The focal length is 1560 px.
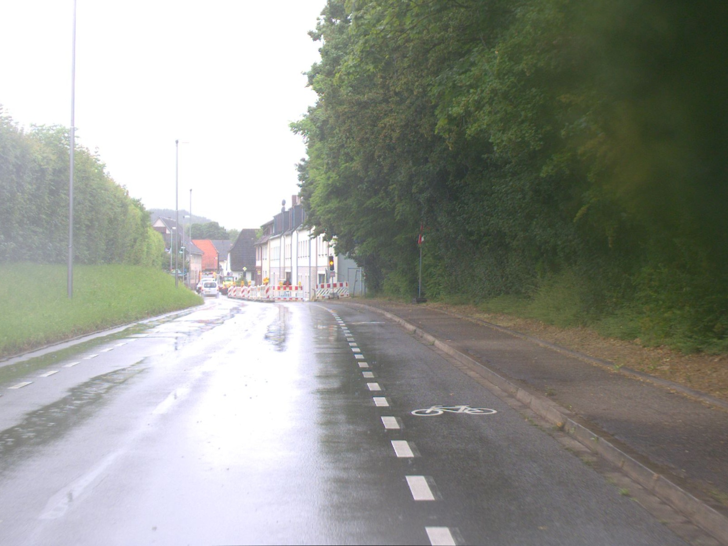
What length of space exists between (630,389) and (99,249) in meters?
44.4

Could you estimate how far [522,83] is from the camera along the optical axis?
24057 mm

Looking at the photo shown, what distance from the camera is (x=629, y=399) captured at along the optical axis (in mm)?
15216

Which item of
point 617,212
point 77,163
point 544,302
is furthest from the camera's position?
point 77,163

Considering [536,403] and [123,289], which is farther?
[123,289]

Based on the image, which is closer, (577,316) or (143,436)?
(143,436)

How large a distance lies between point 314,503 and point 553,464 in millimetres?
2309

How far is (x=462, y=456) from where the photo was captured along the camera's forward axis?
38.1ft

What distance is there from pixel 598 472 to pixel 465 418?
384 cm

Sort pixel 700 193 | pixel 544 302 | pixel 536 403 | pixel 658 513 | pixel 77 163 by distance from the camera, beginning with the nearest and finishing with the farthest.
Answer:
pixel 658 513 → pixel 536 403 → pixel 700 193 → pixel 544 302 → pixel 77 163

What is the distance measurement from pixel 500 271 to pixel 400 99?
6.13 metres

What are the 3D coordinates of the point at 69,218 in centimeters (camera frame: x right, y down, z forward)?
(-918, -169, 4840)

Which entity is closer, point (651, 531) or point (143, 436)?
point (651, 531)

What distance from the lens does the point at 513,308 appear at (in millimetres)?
36237

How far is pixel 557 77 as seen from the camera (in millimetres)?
24238

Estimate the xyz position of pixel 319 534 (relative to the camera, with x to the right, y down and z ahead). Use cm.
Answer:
(-24, 139, 835)

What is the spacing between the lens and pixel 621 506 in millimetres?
9339

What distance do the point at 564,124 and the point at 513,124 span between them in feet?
2.71

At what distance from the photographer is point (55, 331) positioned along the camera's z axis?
2844 cm

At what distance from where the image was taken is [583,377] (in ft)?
59.4

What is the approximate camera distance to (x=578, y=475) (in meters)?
10.6

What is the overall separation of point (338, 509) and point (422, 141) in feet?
88.3

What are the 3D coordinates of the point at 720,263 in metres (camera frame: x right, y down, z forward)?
(4.39, -0.12, 19.28)
